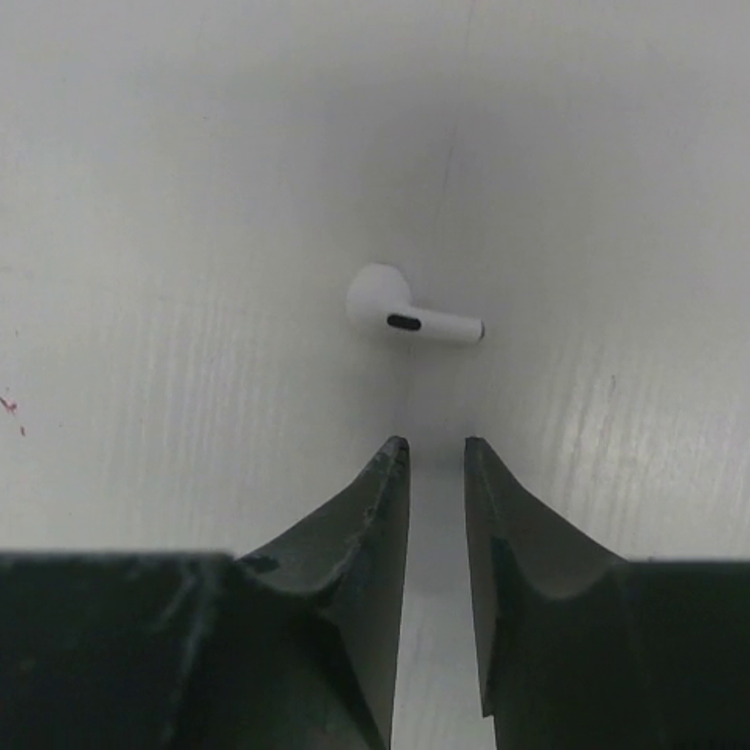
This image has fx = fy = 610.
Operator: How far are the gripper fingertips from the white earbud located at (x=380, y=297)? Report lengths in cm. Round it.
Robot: 4 cm
